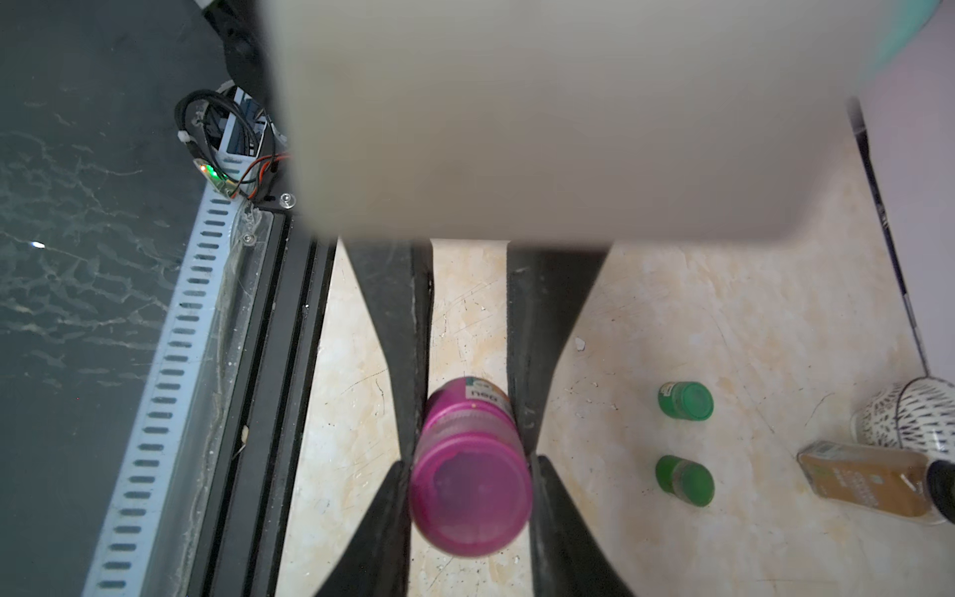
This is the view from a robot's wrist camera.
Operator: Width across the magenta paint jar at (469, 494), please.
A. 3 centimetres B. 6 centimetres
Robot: A
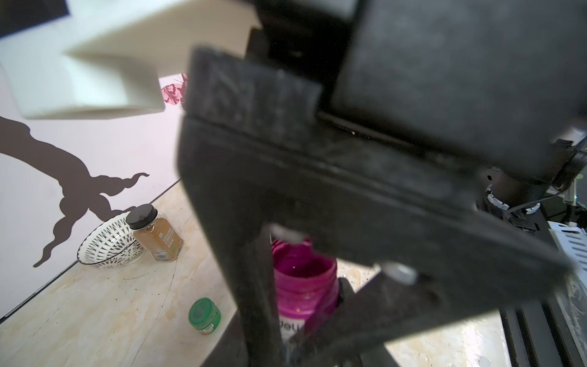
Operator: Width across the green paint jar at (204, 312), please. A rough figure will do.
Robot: 5 centimetres
